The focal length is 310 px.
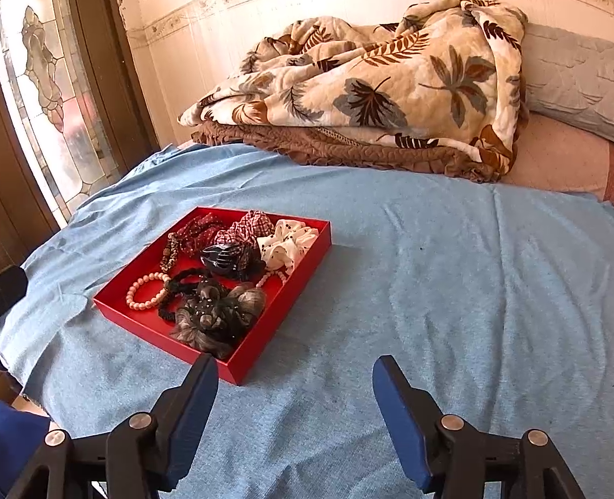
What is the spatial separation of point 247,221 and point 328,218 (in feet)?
0.421

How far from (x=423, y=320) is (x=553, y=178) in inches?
19.56

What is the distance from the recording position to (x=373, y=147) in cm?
60.4

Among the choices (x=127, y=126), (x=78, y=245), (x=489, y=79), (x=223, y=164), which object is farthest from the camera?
(x=127, y=126)

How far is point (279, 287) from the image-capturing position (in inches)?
14.18

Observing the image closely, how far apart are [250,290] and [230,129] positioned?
26.33 inches

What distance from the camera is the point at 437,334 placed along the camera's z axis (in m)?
0.280

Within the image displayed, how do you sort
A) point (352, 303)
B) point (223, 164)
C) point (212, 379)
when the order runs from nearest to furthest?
point (212, 379), point (352, 303), point (223, 164)

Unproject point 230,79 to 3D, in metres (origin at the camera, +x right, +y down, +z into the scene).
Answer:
(-0.228, -0.531, 0.837)

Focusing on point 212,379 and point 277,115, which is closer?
point 212,379

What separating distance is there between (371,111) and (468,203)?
0.249 metres

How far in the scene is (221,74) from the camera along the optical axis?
1035 mm

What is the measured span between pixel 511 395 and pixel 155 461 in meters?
0.276

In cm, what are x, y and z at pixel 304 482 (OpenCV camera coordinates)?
(0.0, 16.7, 17.8)

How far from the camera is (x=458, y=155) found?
0.541m

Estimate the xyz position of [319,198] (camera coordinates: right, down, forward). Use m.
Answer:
(0.022, -0.089, 0.532)

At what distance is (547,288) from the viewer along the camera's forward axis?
29.5cm

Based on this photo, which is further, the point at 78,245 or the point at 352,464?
the point at 78,245

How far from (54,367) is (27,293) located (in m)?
0.276

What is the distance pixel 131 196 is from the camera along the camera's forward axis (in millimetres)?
688

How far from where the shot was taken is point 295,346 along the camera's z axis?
290 millimetres

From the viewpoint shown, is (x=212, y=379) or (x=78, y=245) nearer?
(x=212, y=379)

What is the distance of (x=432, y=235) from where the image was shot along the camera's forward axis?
1.344 ft
